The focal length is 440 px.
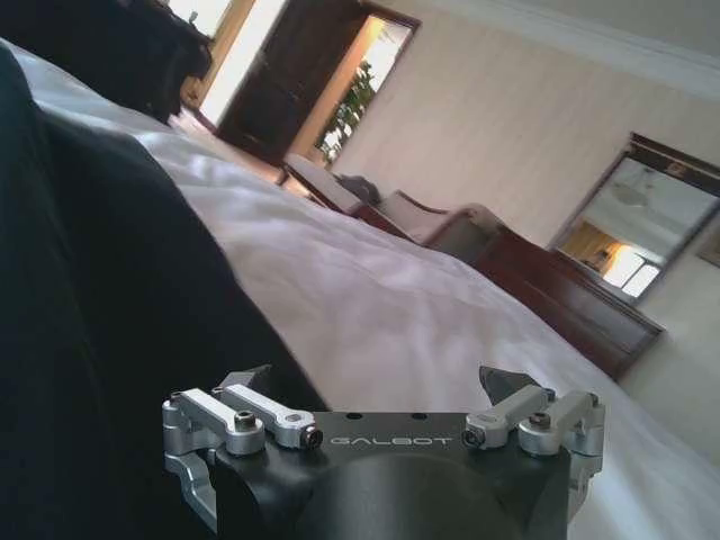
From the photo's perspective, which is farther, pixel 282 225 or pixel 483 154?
pixel 483 154

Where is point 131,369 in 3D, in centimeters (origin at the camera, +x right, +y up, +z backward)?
(-11.3, -4.8, -22.1)

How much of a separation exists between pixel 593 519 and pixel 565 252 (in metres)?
3.109

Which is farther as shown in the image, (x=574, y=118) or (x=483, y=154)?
(x=483, y=154)

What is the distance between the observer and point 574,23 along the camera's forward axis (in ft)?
11.036

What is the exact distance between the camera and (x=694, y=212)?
9.075ft

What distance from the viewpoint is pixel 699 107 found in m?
2.881

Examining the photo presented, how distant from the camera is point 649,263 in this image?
112.91 inches

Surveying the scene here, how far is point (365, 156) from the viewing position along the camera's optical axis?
4.409 metres

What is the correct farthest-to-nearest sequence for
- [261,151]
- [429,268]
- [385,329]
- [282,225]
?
1. [261,151]
2. [429,268]
3. [282,225]
4. [385,329]

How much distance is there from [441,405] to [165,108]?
3.499m

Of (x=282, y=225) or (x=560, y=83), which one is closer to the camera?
(x=282, y=225)

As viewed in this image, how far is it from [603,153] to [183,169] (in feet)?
11.098

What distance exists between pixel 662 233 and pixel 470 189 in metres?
1.412

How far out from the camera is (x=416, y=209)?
382.0 cm

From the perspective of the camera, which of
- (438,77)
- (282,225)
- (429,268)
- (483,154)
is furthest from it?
(438,77)

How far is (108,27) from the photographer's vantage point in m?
2.710

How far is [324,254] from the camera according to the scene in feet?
1.829

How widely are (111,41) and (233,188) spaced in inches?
114.67

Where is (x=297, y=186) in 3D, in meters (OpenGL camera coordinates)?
(-0.549, 0.839, -4.199)

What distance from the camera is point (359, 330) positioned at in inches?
17.30

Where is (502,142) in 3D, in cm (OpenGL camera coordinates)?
(121.2, 108.8, -361.2)

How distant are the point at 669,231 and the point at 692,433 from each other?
4.118 ft
